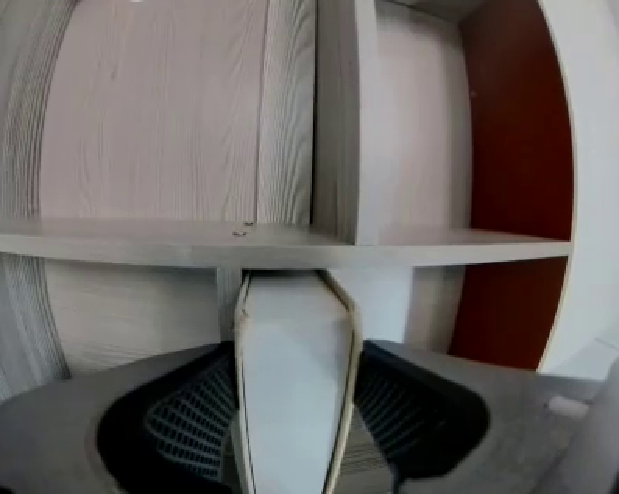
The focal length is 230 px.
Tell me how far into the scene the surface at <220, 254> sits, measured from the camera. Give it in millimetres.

approximately 104 mm

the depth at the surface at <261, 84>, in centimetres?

approximately 20.2 cm

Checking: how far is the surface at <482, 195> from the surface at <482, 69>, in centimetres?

approximately 16.6 cm

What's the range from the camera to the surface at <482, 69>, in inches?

approximately 8.5 in

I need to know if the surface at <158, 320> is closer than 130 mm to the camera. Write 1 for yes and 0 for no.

0

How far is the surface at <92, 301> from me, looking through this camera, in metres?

approximately 0.219 m

